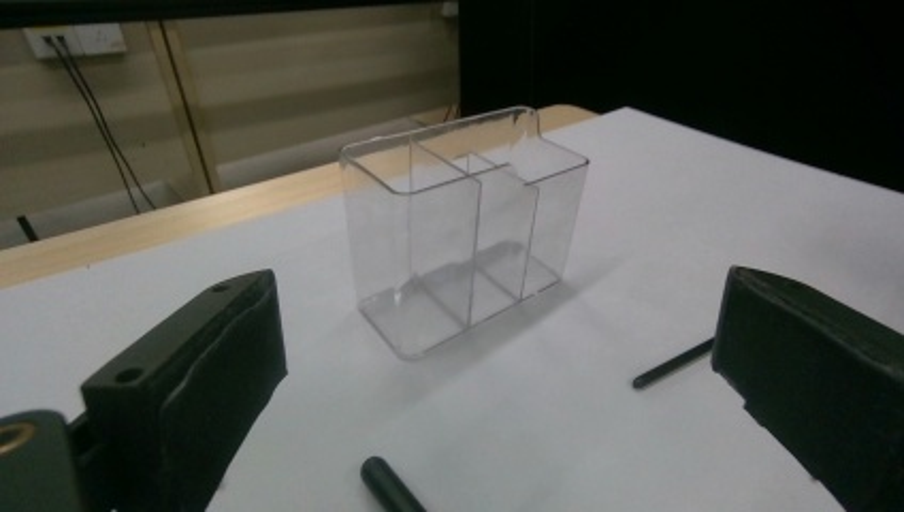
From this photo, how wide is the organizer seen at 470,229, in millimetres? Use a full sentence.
The estimated width of the organizer seen at 470,229 is 134mm.
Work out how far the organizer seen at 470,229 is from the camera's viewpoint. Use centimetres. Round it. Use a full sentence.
The distance between the lens and the organizer seen at 470,229 is 22cm.
